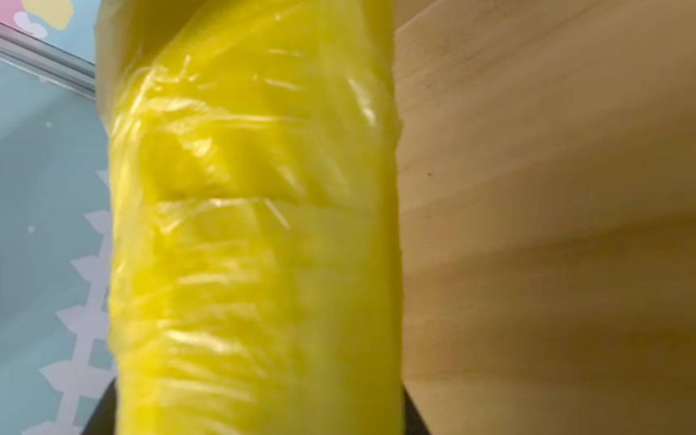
[request] Depth to pixel column 324, row 75, please.
[reply] about 2.9 in
[request] Which has the larger depth value, the yellow roll at column 250, row 184 or pixel column 526, row 126?
[reply] pixel column 526, row 126
[request] What distance is pixel column 201, row 263 from the camera at?
[reply] about 2.6 in
[request] What is the distance between the camera and pixel column 201, row 289?
[reply] about 2.6 in
[request] Of the two, pixel column 62, row 218 and pixel column 445, row 230, which is closest to the camera?
[reply] pixel column 445, row 230
